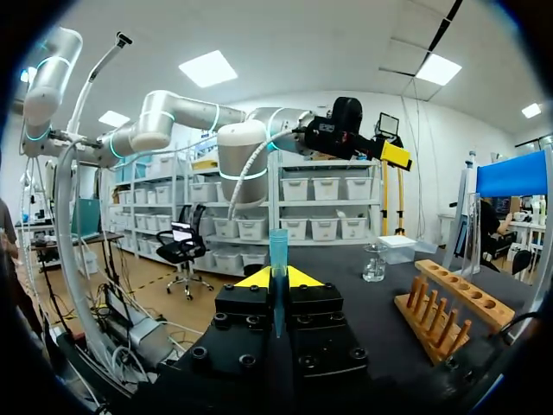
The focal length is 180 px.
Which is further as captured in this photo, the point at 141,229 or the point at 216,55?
the point at 141,229

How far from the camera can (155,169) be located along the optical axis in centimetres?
234.8

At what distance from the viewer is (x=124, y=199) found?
253.3 centimetres

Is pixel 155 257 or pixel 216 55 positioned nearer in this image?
pixel 216 55

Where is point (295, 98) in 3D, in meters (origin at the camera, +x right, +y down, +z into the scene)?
(0.227, -1.555, 2.422)

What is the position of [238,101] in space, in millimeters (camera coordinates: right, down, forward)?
(-680, -1625, 2592)

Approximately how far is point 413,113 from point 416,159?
30.94 inches

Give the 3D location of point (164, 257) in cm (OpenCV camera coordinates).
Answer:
(-116.4, 55.9, 151.5)

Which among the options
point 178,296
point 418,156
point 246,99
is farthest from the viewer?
point 246,99

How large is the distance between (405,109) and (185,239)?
11.265 feet

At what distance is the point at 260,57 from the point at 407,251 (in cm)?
229.8

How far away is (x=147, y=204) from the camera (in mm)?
2328

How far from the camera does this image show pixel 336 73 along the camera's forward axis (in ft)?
6.222

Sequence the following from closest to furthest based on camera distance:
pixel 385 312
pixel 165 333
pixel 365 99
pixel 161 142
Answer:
pixel 385 312 < pixel 161 142 < pixel 165 333 < pixel 365 99

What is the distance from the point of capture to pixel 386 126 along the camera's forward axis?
151.2 centimetres

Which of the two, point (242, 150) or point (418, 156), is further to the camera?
point (418, 156)

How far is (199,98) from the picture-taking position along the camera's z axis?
7.973 ft

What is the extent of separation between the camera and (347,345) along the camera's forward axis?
0.051 meters

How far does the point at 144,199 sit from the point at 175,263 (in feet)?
5.289

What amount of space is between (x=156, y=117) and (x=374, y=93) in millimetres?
2932

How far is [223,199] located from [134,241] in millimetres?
2070

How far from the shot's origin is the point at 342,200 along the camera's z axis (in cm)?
186.5

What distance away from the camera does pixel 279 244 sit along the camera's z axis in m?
0.103
